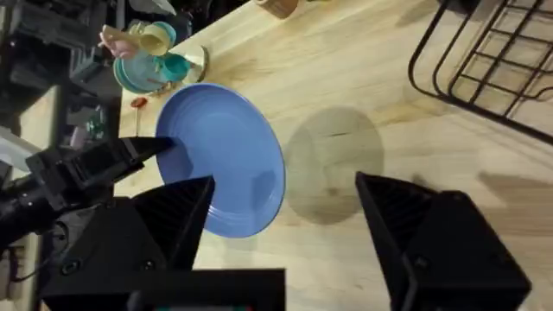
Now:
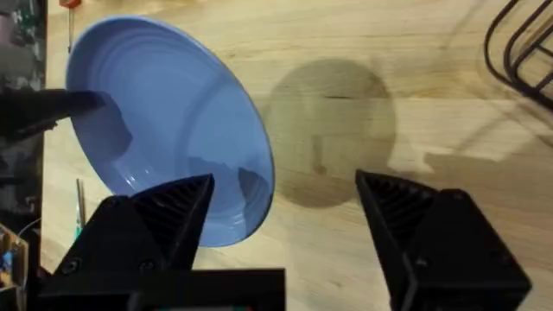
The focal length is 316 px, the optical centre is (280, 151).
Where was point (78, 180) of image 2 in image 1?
hidden
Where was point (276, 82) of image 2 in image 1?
[292, 132]
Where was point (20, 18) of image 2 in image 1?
[92, 126]
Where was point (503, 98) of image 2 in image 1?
[451, 113]
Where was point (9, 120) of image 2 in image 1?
[126, 150]
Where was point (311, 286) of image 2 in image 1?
[337, 293]
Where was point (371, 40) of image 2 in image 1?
[355, 90]
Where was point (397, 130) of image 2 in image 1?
[383, 150]
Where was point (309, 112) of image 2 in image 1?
[319, 149]
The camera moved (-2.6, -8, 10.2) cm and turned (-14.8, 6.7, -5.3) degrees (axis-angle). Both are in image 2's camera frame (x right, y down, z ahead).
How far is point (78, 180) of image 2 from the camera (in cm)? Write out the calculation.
Same point in image 1: hidden, so can't triangulate
Depth ≈ 69.6 cm
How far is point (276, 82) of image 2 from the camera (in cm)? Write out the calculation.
Same point in image 1: (292, 132)
Lens distortion: small
With the camera's turn undone = (292, 132) rotated by (14.8, -6.7, 5.3) degrees = (260, 46)
Parallax in y = 46 - 82 = -36 px
Pixels from centre = 46 - 151 = -105 px
Depth = (focal length × move down - pixels from centre × move ahead) / parallax = (316 × (-8) - (-105) × 10.2) / (-36) = (-2528 - (-1071)) / (-36) = -1457 / (-36) = 40.5 cm
